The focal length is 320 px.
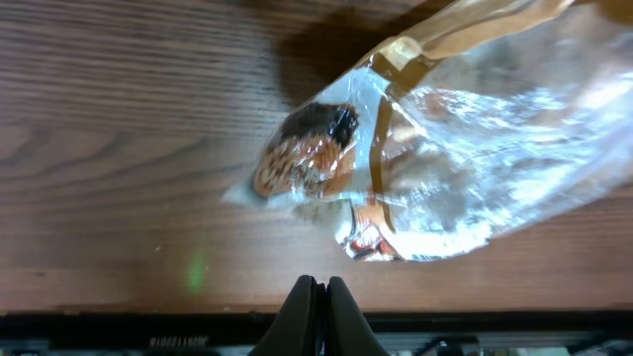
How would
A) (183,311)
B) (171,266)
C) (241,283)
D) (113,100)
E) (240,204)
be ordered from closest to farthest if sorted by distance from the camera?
(113,100) < (240,204) < (171,266) < (241,283) < (183,311)

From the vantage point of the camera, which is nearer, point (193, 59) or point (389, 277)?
point (193, 59)

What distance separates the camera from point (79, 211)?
0.164 m

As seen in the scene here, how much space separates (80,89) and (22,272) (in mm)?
176

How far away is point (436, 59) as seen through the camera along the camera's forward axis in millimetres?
80

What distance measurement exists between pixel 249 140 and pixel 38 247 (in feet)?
0.522

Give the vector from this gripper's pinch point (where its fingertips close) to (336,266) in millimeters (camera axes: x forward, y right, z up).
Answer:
(127, 14, -27)

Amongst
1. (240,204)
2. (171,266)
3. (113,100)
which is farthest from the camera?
(171,266)

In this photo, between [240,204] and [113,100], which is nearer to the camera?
[113,100]

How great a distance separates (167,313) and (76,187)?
16.9 centimetres

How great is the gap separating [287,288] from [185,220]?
10.6 centimetres

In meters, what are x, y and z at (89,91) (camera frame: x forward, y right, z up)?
(0.113, -0.081, 0.031)

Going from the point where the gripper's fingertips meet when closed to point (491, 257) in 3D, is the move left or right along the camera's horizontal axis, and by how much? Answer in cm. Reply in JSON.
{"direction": "right", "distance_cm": 12.0}

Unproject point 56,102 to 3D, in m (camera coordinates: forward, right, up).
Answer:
(0.116, -0.095, 0.028)

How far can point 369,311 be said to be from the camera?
0.291m

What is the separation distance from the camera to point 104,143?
5.16 inches

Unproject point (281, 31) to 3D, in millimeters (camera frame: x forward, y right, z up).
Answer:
(100, -12, 46)

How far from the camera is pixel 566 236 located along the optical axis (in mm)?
204

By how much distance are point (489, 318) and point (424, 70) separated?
32.5 centimetres

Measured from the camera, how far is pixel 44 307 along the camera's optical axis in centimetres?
25.4

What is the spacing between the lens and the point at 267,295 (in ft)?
0.835

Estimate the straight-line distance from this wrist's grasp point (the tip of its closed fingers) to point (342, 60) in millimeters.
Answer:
76

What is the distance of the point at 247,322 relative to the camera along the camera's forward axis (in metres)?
0.280

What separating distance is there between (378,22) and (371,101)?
0.103ft

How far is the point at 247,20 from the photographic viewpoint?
0.097m

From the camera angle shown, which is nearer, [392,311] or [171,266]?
[171,266]

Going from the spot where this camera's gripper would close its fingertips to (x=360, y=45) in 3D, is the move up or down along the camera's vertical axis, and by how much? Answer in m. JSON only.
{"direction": "up", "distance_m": 0.077}
